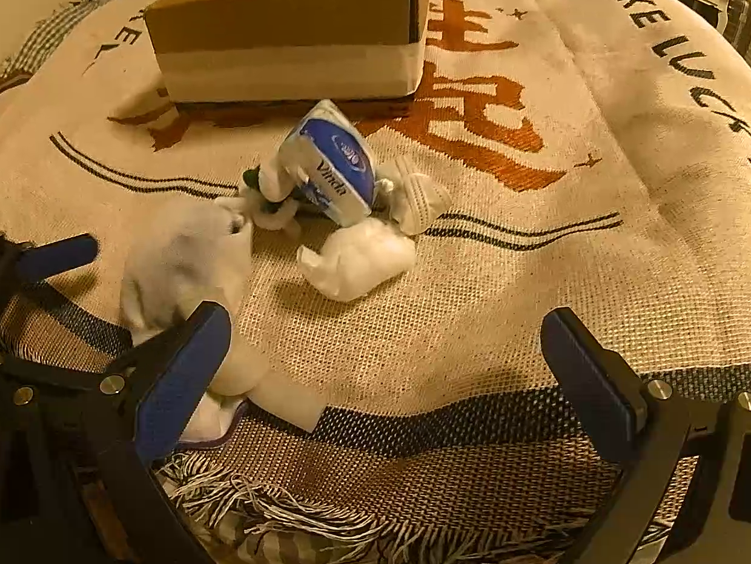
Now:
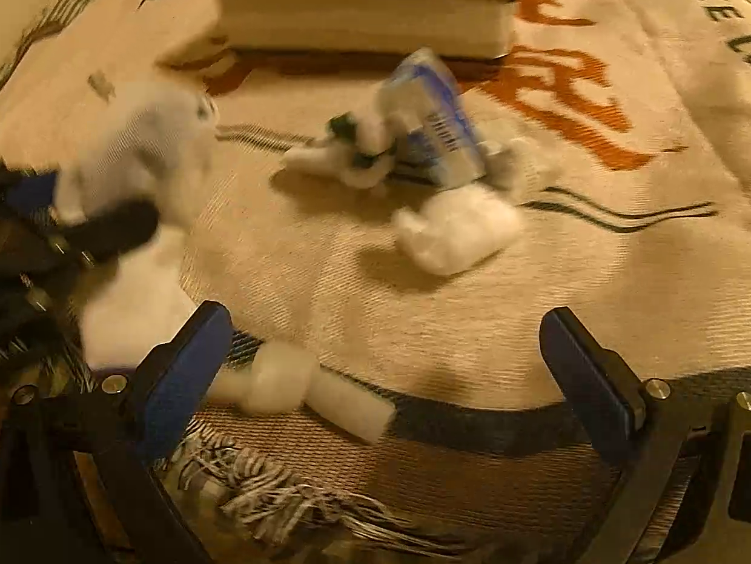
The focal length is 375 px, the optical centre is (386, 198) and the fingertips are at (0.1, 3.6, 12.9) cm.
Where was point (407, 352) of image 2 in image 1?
[318, 369]
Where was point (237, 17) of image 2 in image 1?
[174, 75]
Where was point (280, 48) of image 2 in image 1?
[213, 101]
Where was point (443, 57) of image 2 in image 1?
[353, 102]
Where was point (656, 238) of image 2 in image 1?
[554, 253]
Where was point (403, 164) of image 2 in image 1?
[311, 205]
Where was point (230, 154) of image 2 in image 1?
[172, 203]
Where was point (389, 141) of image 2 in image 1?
[289, 189]
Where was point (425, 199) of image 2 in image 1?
[328, 235]
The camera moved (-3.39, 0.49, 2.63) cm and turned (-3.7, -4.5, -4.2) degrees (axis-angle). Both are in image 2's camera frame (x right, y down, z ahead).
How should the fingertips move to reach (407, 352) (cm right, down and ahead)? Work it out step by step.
Match in image 1: (318, 369)
Lens distortion: too large to triangulate
Estimated depth ~ 14.3 cm
Right of the camera ~ 0.9 cm
Down from the camera ~ 6.3 cm
From the fingertips = (right, down, depth) - fingertips = (0.9, 6.3, 14.3) - (0.1, 3.6, 12.9) = (0.8, 2.7, 1.4) cm
Between the fingers? no
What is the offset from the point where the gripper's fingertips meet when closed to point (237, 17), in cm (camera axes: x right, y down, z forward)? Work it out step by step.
Match in image 1: (174, 75)
Lens distortion: too large to triangulate
Estimated depth ~ 23.9 cm
Right of the camera ~ -11.1 cm
Down from the camera ~ -13.4 cm
From the fingertips = (right, down, depth) - fingertips = (-11.1, -13.4, 23.9) - (0.1, 3.6, 12.9) = (-11.2, -17.0, 11.0) cm
Between the fingers? no
